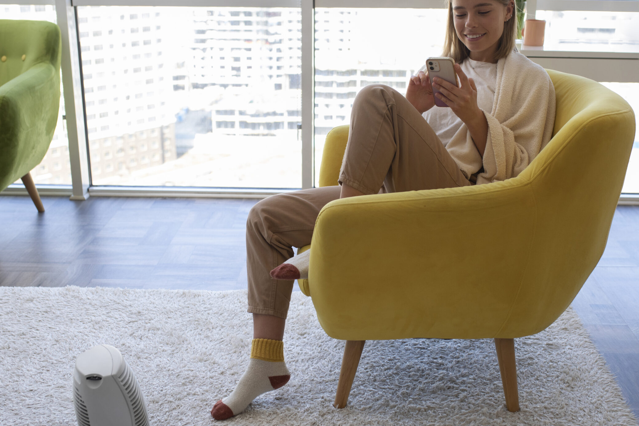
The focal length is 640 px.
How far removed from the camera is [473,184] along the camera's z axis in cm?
155

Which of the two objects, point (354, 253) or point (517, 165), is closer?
point (354, 253)

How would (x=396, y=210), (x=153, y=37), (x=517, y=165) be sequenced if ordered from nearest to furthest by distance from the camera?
(x=396, y=210)
(x=517, y=165)
(x=153, y=37)

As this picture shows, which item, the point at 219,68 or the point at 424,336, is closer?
the point at 424,336

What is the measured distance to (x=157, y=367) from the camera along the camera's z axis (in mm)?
1675

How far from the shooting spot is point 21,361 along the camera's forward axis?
1711 mm

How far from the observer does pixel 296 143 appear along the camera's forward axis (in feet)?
10.1

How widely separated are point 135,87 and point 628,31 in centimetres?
225

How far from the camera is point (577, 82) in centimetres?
156

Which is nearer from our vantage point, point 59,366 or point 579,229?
point 579,229

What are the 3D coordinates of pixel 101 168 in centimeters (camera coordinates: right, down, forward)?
(-107, -22, 318)

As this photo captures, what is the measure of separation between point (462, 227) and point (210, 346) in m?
0.86

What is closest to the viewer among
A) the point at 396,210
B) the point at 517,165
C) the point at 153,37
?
the point at 396,210

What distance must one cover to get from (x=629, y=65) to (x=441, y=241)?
1703 millimetres

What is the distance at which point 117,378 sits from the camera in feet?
4.10

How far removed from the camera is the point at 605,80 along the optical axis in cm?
248

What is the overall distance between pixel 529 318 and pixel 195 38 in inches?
84.6

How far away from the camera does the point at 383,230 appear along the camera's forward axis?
4.02 feet

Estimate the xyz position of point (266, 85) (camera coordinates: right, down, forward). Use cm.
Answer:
(-24, -59, 299)

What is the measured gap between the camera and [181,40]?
2.95m

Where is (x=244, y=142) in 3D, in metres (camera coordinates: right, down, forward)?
(-0.36, -0.34, 3.09)

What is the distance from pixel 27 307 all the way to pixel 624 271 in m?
1.99

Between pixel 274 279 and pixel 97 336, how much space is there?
656mm
